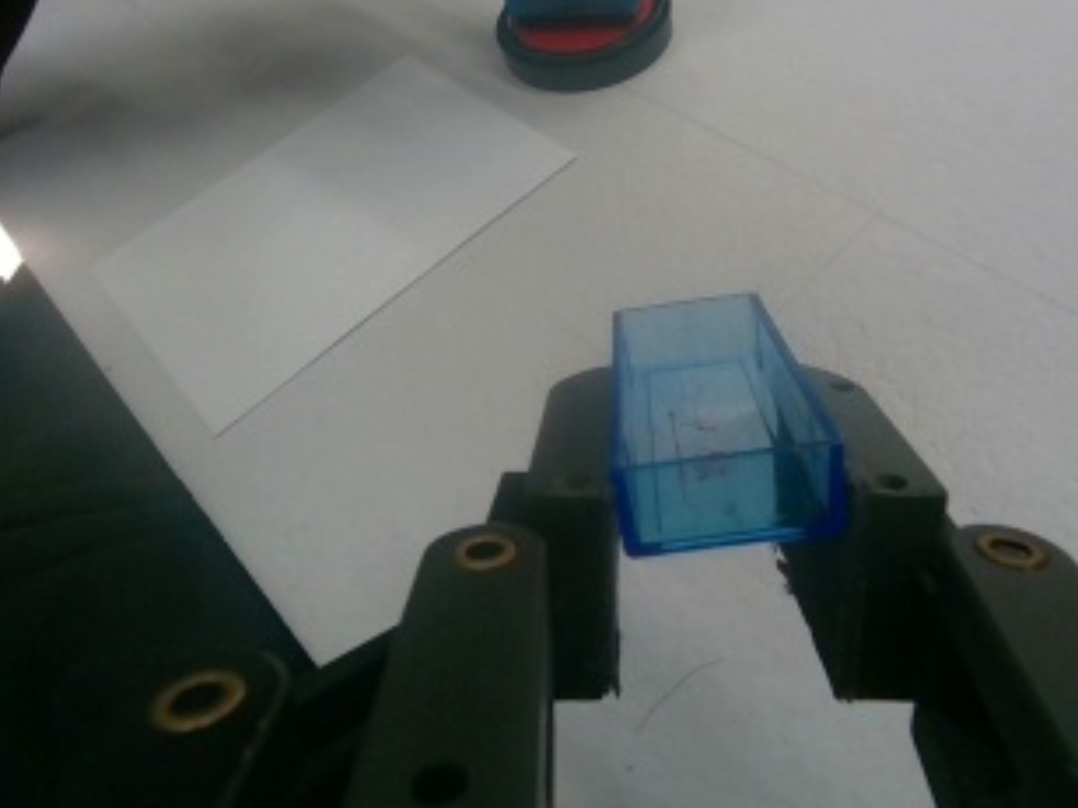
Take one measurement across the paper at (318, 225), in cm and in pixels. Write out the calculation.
Real size ≈ 14.5 cm
Opposite edges: (155, 351), (480, 101)
Size in the image = √((480 - 155)² + (351 - 101)²) = 410 px
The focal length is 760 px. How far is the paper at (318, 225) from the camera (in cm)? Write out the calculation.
Depth = focal length × real size / size in the image = 760 × 14.5 / 410 = 26.9 cm
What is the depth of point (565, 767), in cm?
16.3
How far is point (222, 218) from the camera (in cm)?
27.6
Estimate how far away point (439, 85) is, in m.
0.301
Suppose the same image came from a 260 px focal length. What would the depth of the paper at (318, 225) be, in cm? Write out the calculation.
Depth = focal length × real size / size in the image = 260 × 14.5 / 410 = 9.2 cm
